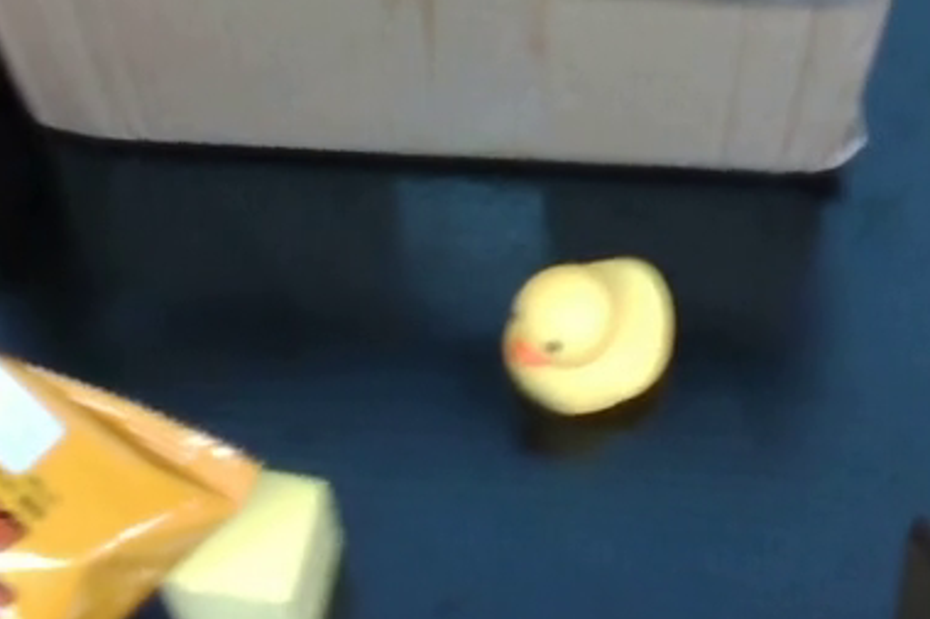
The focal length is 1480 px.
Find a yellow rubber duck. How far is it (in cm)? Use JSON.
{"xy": [591, 336], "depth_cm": 42.1}
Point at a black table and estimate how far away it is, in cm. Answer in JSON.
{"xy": [713, 561], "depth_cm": 41.1}
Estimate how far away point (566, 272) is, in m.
0.426
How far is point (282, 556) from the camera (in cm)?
38.0
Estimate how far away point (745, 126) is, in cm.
47.5
